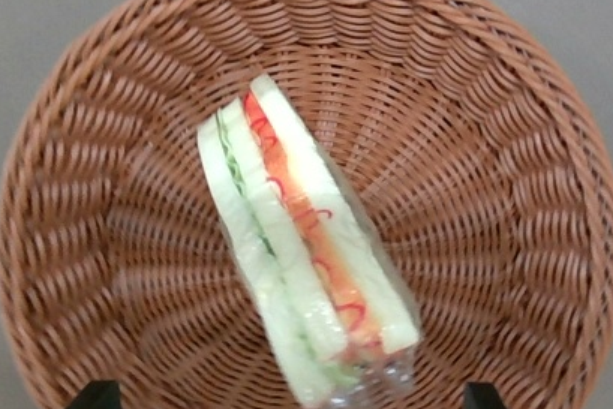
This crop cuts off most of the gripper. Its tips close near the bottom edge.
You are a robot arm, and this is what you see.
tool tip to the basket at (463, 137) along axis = 5.9 inches
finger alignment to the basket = 3.0 inches right and 2.5 inches up
